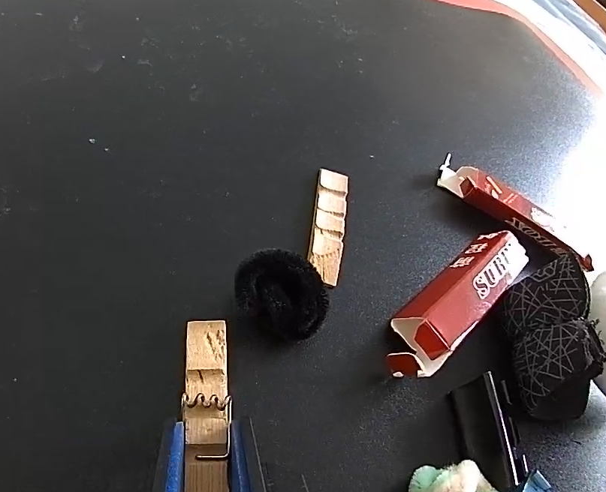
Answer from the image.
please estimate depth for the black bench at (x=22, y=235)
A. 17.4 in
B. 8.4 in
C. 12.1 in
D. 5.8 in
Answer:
D
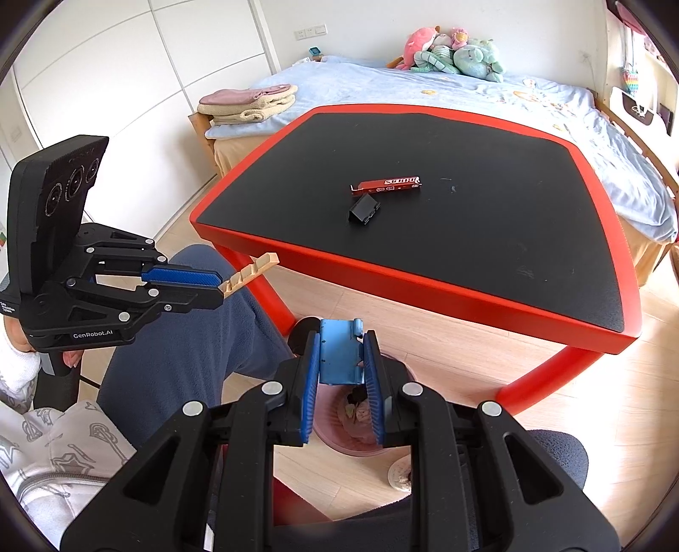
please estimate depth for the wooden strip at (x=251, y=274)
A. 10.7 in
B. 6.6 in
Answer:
B
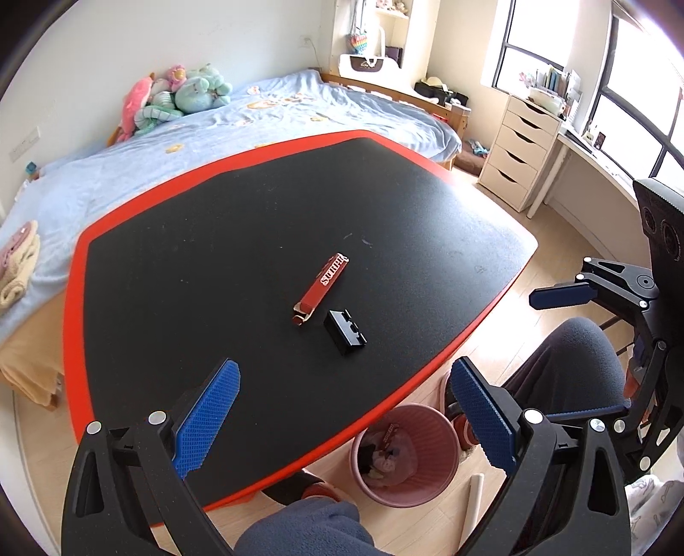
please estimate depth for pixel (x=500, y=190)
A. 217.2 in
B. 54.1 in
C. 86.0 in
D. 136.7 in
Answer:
B
